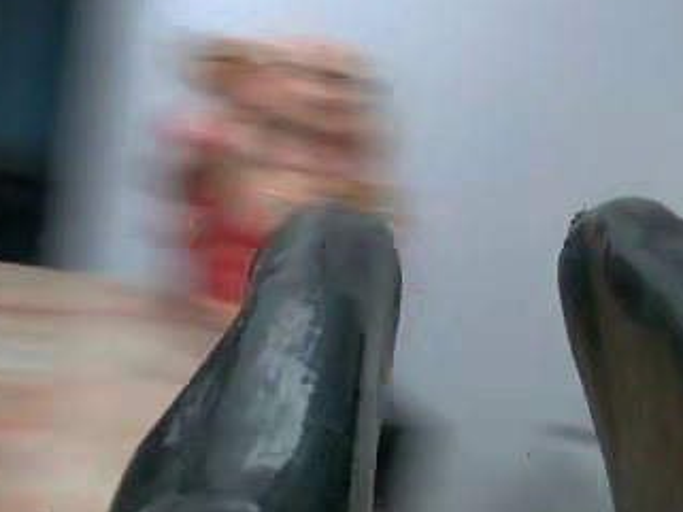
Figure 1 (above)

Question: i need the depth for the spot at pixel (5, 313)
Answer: around 88.7 centimeters

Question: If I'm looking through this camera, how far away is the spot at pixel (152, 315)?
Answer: around 91.2 centimeters

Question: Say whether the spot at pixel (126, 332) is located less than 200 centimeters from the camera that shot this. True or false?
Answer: true

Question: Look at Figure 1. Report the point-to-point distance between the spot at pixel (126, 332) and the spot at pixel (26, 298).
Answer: around 11.9 centimeters

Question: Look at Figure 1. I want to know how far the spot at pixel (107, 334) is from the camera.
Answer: around 88.1 centimeters

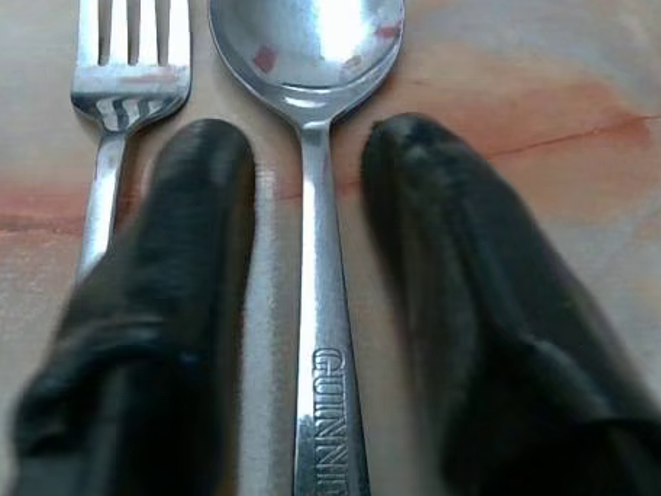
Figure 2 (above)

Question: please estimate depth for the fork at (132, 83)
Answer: around 11.2 centimeters

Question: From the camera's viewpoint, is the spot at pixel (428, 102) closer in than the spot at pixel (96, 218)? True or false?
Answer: false

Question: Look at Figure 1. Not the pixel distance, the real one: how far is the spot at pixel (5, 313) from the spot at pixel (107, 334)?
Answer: around 9.9 centimeters

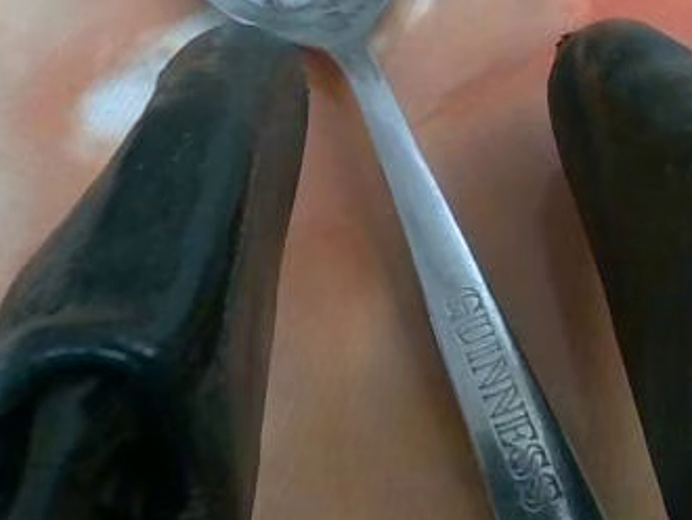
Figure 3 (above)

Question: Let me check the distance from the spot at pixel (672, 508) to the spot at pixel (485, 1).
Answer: around 7.9 centimeters

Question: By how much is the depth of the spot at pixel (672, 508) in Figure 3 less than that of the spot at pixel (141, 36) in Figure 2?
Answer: 3.4 centimeters

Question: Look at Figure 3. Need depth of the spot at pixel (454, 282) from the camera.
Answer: around 10.1 centimeters

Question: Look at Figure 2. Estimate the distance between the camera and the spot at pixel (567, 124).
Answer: around 11.9 centimeters

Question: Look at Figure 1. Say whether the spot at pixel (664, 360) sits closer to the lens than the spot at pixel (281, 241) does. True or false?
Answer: true

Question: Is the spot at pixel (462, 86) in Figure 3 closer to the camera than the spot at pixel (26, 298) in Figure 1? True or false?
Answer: true

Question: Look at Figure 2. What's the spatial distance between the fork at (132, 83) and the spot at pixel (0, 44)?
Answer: around 3.5 centimeters

